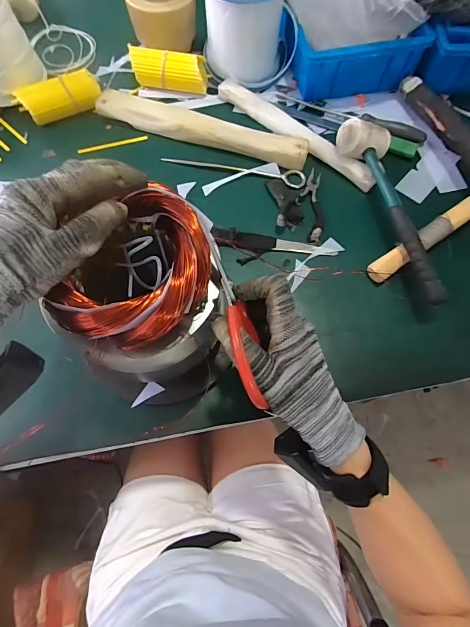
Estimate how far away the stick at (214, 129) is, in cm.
54.4
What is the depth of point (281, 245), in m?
0.47
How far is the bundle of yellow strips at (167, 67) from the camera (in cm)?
57.9
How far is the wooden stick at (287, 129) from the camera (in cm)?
54.7
